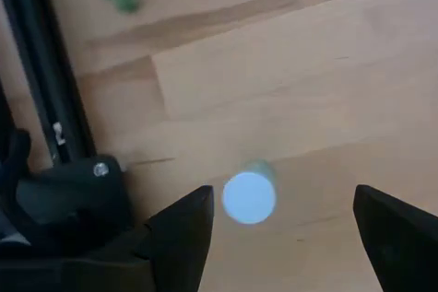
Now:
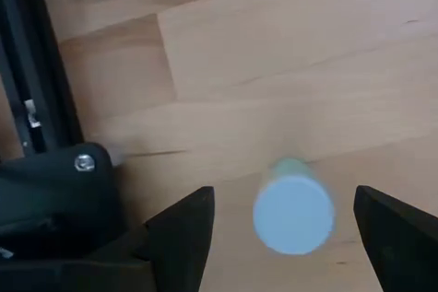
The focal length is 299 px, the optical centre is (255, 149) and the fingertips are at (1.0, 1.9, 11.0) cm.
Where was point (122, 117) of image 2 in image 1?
[126, 134]
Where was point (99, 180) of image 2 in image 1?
[111, 182]
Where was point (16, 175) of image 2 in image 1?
[48, 180]
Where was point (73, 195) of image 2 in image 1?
[92, 195]
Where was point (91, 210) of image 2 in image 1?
[106, 205]
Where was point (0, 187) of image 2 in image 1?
[37, 190]
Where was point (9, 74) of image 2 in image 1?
[42, 103]
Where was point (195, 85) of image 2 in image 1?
[183, 108]
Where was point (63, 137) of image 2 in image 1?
[82, 151]
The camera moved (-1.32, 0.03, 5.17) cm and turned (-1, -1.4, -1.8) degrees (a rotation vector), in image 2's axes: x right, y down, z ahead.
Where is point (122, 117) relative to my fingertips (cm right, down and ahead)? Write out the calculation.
In image 1: (126, 134)
Lens distortion: small
With the camera's turn undone = (126, 134) rotated by (1, 1.4, 1.8) degrees = (135, 125)
Parallax in x = 135 - 122 = 13 px
Pixels from centre = 135 - 255 = -120 px
Depth = (focal length * move right - pixels from centre * move ahead) / parallax = (299 * (-1.32) - (-120) * 5.17) / 13 = (-394.68 - (-620.4)) / 13 = 225.72 / 13 = 17.4 cm
Right of the camera = (x - centre x) * depth / focal length = (122 - 255) * 17.4 / 299 = -7.7 cm
Down from the camera = (y - centre y) * depth / focal length = (117 - 149) * 17.4 / 299 = -1.9 cm
From the fingertips = (right, down, depth) - fingertips = (-7.7, -1.9, 17.4) - (1.0, 1.9, 11.0) = (-8.7, -3.8, 6.4) cm
Between the fingers? no
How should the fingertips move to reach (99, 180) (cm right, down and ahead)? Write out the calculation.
In image 1: (111, 182)
Lens distortion: small
With the camera's turn undone = (111, 182) rotated by (1, 1.4, 1.8) degrees = (119, 172)
Parallax in x = 119 - 99 = 20 px
Pixels from centre = 119 - 255 = -136 px
Depth = (focal length * move right - pixels from centre * move ahead) / parallax = (299 * (-1.32) - (-136) * 5.17) / 20 = (-394.68 - (-703.12)) / 20 = 308.44 / 20 = 15.4 cm
Right of the camera = (x - centre x) * depth / focal length = (99 - 255) * 15.4 / 299 = -8.0 cm
Down from the camera = (y - centre y) * depth / focal length = (180 - 149) * 15.4 / 299 = 1.6 cm
From the fingertips = (right, down, depth) - fingertips = (-8.0, 1.6, 15.4) - (1.0, 1.9, 11.0) = (-9.0, -0.3, 4.4) cm
Between the fingers? no
